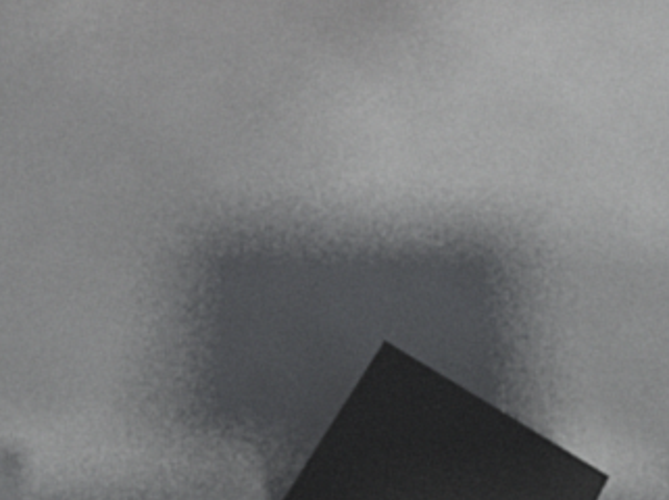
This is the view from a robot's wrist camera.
I'd like the distance from the camera to point <240, 5>. I need it in mm. Return JSON.
=> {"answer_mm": 184}
How far off is point <142, 340> from whoever took this picture (mm)? Return JSON.
=> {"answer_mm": 162}
what's the gap in depth from point <365, 430> to point <303, 78>
I need it in mm. Return JSON.
=> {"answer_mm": 59}
Is it more than 70 mm from the camera to point <9, 365>? Return JSON.
=> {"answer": true}
Camera distance of point <365, 255> (mm)? Return JSON.
=> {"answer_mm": 163}
Roughly how far is point <142, 340> from point <365, 255> in the actual scene (mm)? Return JSON.
=> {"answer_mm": 43}
